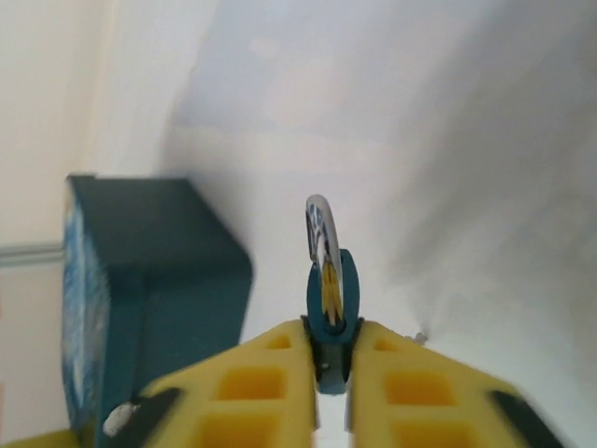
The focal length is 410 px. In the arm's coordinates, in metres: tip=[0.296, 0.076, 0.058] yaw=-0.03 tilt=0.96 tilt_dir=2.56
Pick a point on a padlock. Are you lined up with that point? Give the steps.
Padlock: at (332, 283)
Where the gripper would land if lowered vertically: (458, 307)
Offset right in the image ≈ 0.008 m, after correcting for the viewing angle (in raw pixels, the point is left of the landing spot)
Offset up in the image ≈ 0.017 m
Image right, in the arm's axes = (cos(yaw), sin(yaw)) = (cos(-0.03), sin(-0.03)) = (1.000, -0.030)
Image up, in the arm's axes = (-sin(yaw), cos(yaw)) = (0.030, 1.000)
Move = offset right × image right + offset up × image up = 0.008 × (1.000, -0.030) + 0.017 × (0.030, 1.000) = (0.009, 0.017) m
Target = tip + move = (0.296, 0.076) + (0.009, 0.017) = (0.305, 0.093) m
Distance to move = √(0.009² + 0.017²) = 0.019 m
Lined up (within 0.02 m)? 0.019 < 0.02, so yes
